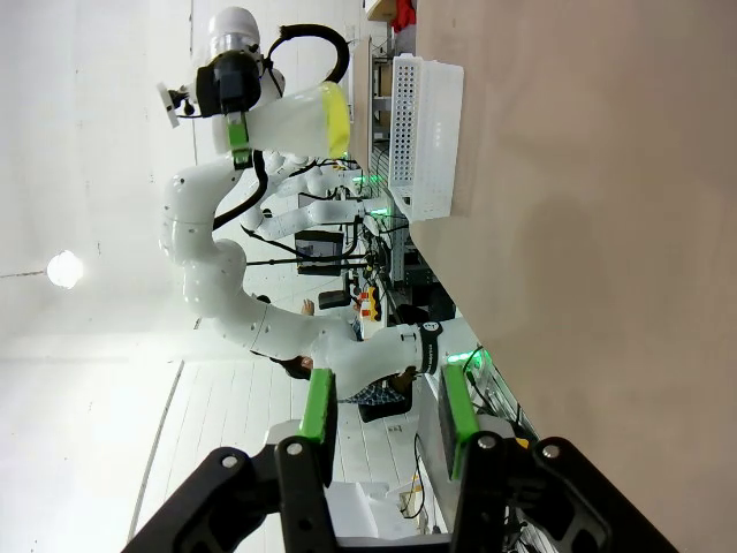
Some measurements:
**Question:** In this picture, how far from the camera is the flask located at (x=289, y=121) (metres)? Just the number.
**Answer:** 0.485

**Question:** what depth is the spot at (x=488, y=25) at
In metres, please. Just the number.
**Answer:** 0.499

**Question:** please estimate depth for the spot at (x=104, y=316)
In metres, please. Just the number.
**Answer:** 4.091

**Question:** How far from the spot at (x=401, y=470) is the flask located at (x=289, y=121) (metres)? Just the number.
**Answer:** 2.612

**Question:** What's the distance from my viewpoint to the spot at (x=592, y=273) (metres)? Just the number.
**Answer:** 0.360

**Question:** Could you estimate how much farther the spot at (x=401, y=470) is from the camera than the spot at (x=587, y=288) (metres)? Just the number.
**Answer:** 2.257

